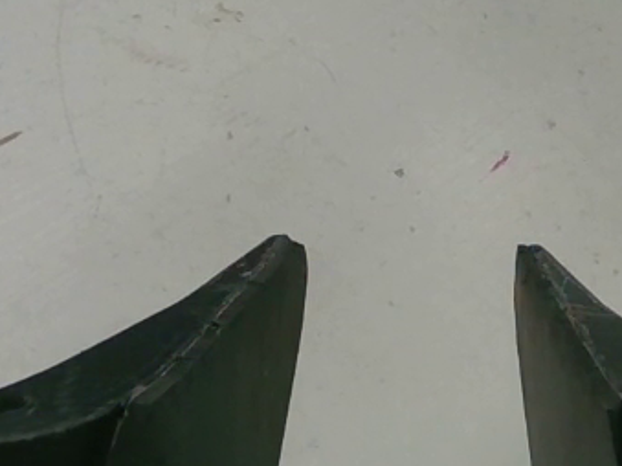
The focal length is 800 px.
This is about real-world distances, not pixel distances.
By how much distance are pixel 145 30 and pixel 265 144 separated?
8.9 cm

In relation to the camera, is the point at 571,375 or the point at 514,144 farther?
the point at 514,144

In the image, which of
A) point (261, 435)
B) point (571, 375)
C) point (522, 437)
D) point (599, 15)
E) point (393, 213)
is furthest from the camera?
point (599, 15)

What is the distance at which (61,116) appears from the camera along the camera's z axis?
1.305 feet

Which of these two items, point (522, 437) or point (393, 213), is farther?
point (393, 213)

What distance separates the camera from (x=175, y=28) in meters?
0.423

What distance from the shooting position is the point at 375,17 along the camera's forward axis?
44.0cm

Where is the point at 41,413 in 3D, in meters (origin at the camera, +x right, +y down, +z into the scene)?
(-0.023, 0.016, 0.076)

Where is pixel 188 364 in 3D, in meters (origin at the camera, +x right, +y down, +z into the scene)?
(-0.013, 0.014, 0.092)

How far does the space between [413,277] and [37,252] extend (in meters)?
0.169

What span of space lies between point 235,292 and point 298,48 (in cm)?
32.9

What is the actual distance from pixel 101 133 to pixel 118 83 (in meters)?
0.029

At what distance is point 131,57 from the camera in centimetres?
41.4

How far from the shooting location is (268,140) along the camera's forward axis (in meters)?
0.404

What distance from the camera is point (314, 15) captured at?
0.436 meters

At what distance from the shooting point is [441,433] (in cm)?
35.6

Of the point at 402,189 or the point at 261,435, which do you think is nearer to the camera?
the point at 261,435

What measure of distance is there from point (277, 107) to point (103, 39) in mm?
94

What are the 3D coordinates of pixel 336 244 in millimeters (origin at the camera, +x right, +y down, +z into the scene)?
(14, 5, 386)

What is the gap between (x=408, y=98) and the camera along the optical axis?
422 millimetres

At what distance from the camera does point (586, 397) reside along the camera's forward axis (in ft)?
0.261

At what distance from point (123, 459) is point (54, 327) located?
303 mm

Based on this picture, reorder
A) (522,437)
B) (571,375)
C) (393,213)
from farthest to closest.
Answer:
(393,213), (522,437), (571,375)
